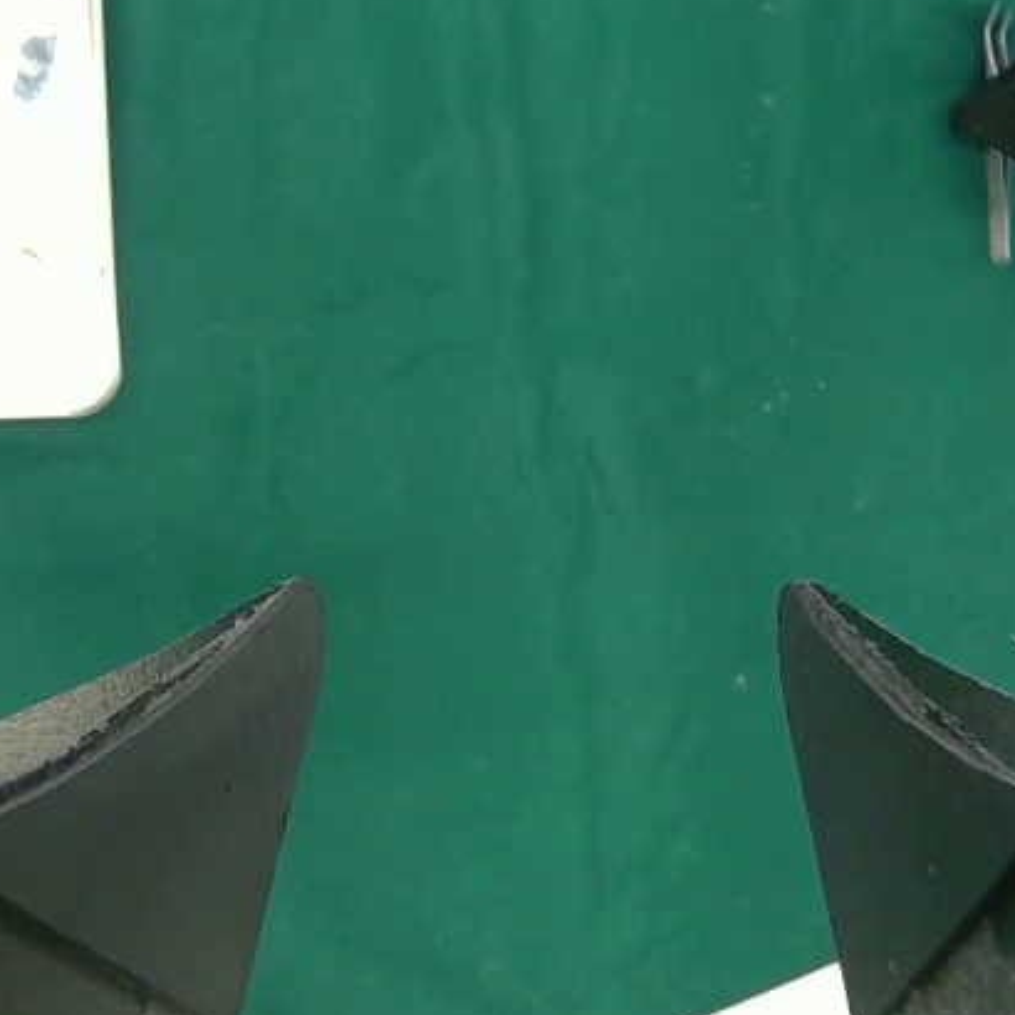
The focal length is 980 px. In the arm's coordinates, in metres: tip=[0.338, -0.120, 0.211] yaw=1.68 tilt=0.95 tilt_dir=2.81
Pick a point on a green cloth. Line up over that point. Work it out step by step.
Green cloth: pixel (573, 315)
Going straight down, the gripper lands at: (276, 505)
Offset right in the picture ≈ 0.109 m
Offset up in the picture ≈ 0.068 m
Picture right, in the arm's axes = (cos(yaw), sin(yaw)) = (cos(1.68), sin(1.68)) = (-0.109, 0.994)
Picture up, in the arm's axes = (-sin(yaw), cos(yaw)) = (-0.994, -0.109)
Move = offset right · picture right + offset up · picture up = 0.109 · (-0.109, 0.994) + 0.068 · (-0.994, -0.109) = (-0.079, 0.101) m
New position = tip + move = (0.338, -0.120) + (-0.079, 0.101) = (0.259, -0.019) m
Distance to move = √((-0.079)² + 0.101²) = 0.128 m
Lined up before moving (within 0.02 m)? 0.128 ≥ 0.02, so no
